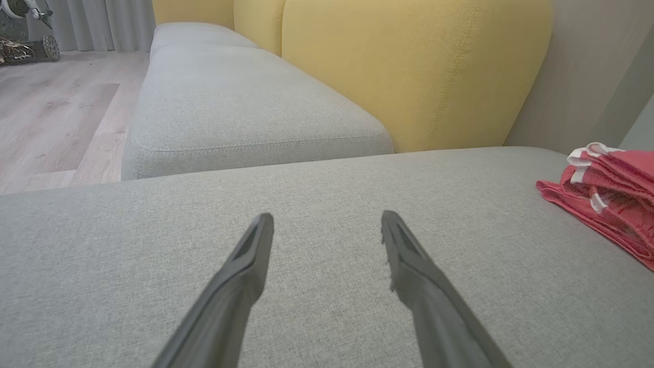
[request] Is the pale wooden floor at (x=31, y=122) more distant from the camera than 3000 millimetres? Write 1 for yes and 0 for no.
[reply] 0
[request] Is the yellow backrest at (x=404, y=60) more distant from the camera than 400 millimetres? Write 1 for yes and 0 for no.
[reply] 1
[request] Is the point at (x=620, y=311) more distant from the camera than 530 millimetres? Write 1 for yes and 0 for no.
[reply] 0
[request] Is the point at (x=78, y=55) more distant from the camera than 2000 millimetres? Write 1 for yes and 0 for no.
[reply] 1
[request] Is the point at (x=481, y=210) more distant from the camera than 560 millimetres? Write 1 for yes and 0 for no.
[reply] 0
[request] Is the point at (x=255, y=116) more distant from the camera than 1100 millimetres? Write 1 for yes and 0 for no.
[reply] 0
